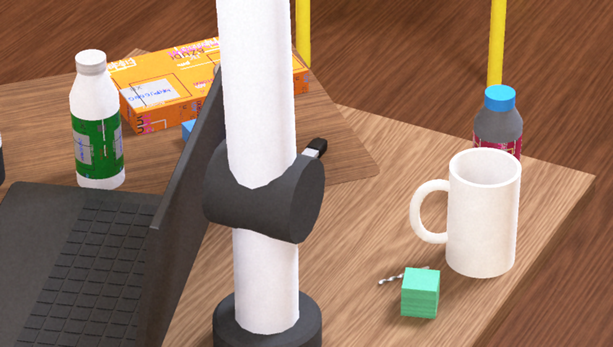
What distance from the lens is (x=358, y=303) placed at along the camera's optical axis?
1630 millimetres

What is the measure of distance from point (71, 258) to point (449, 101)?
70.46 inches

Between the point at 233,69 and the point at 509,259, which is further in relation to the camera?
the point at 509,259

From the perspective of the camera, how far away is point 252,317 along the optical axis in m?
1.530

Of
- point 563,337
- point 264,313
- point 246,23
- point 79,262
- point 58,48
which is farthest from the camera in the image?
point 58,48

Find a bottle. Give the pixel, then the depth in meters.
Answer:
(96, 123), 1.740 meters

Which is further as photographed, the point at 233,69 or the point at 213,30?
the point at 213,30

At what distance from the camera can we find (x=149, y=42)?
357.4 centimetres

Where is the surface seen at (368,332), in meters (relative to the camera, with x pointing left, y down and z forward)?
(-0.056, 0.144, 1.595)

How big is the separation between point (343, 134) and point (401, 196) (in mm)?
130

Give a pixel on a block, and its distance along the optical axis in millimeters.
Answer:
(420, 293), 1596 millimeters

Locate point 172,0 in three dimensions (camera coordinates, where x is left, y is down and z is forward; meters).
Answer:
(0.284, -0.366, 3.723)

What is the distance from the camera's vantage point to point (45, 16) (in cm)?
366.6

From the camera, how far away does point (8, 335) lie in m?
1.575

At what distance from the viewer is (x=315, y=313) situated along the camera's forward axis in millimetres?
1562

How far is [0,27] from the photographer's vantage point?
3.631 m

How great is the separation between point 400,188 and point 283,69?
42.2cm

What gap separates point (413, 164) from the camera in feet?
5.983

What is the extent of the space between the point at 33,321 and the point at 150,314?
0.581 ft
